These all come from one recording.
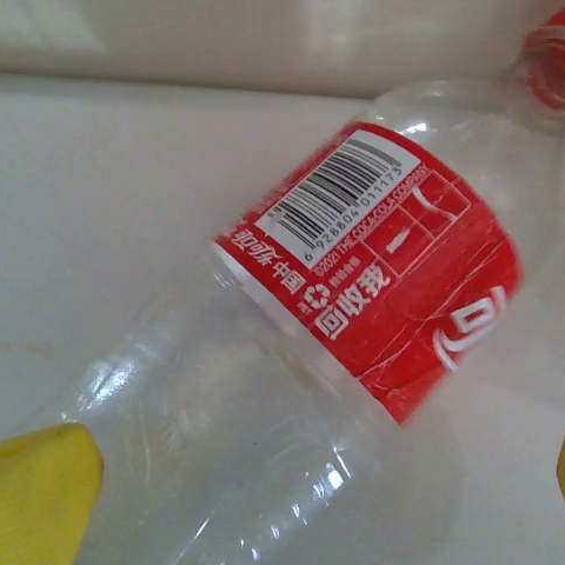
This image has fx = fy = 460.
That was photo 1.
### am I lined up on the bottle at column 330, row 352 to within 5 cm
Yes.

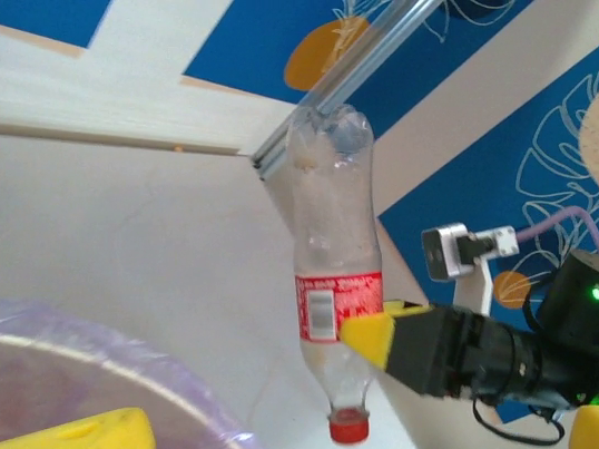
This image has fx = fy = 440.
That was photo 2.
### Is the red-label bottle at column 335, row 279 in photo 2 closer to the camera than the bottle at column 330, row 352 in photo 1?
No.

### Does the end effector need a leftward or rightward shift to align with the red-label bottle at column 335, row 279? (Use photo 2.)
Left.

